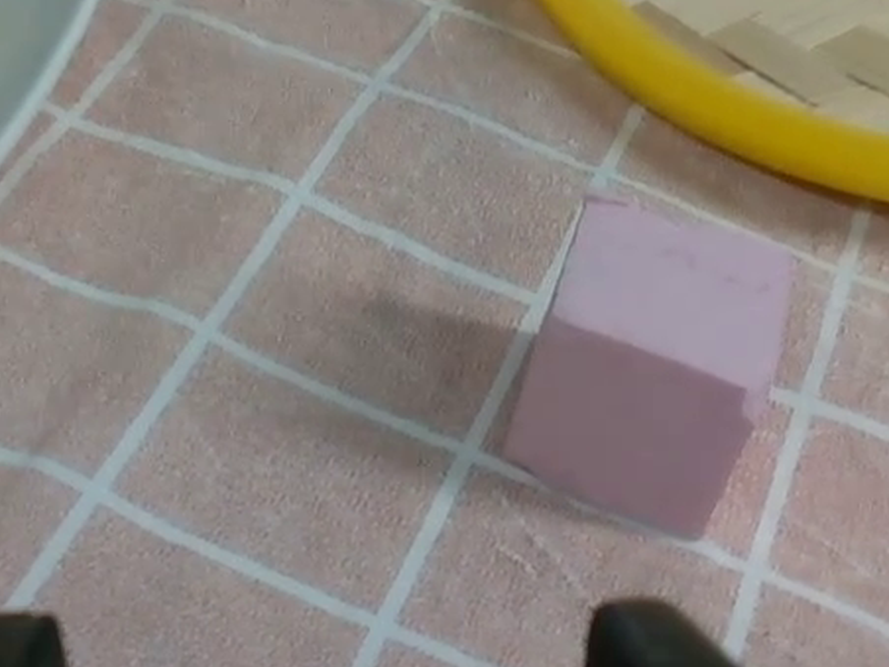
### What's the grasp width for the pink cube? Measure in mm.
35

